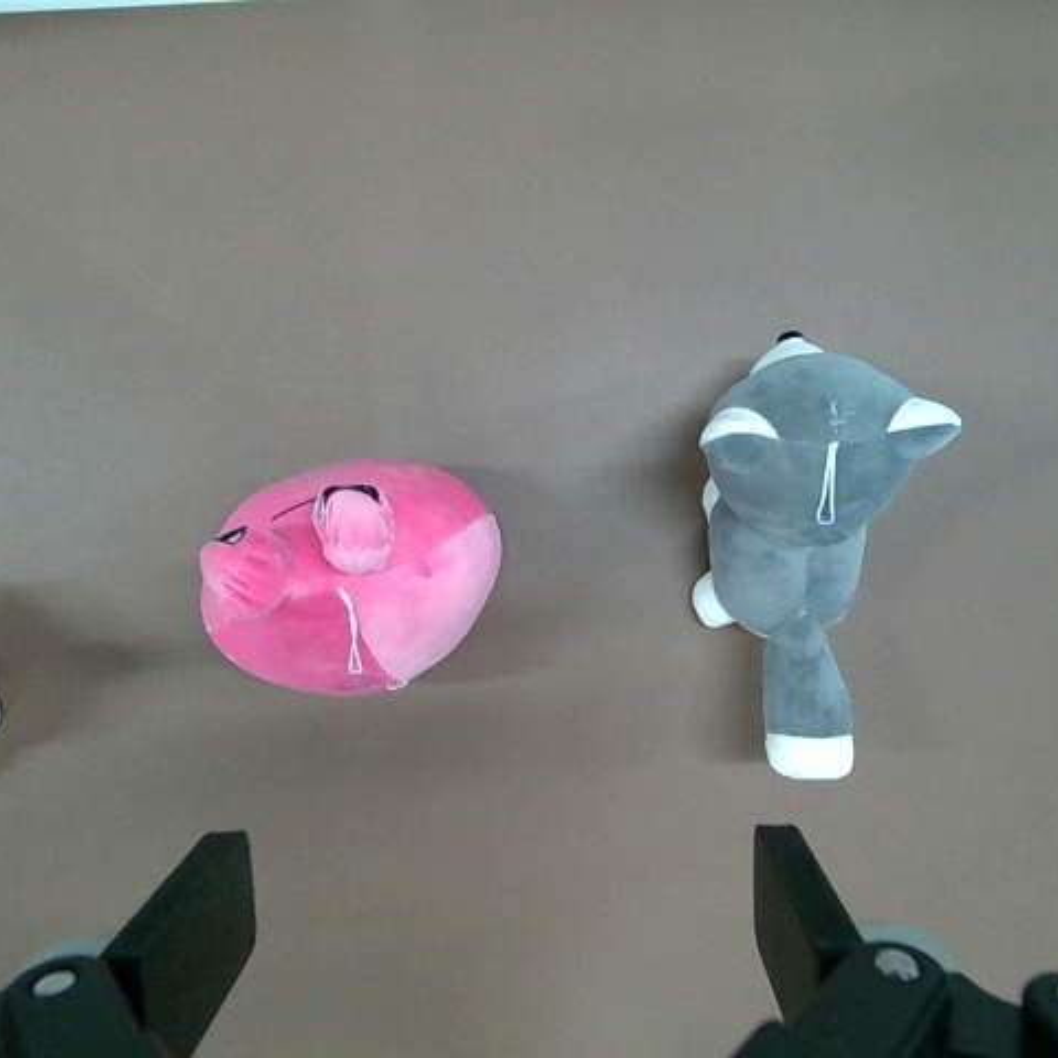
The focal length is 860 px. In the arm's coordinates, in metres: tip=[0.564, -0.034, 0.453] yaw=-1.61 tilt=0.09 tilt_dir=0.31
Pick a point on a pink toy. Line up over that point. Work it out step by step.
Pink toy: pixel (347, 578)
Going straight down, the gripper lands at: (560, 595)
Error right in the picture ≈ -0.112 m
Error up in the picture ≈ 0.028 m
Picture right, in the arm's axes = (cos(yaw), sin(yaw)) = (cos(-1.61), sin(-1.61)) = (-0.039, -0.999)
Picture up, in the arm's axes = (-sin(yaw), cos(yaw)) = (0.999, -0.039)
Move = error right × picture right + error up × picture up = -0.112 × (-0.039, -0.999) + 0.028 × (0.999, -0.039) = (0.032, 0.111) m
Target = tip + move = (0.564, -0.034) + (0.032, 0.111) = (0.596, 0.077) m
Length of the move = √(0.032² + 0.111²) = 0.116 m
Lined up before moving (within 0.02 m)? 0.116 ≥ 0.02, so no
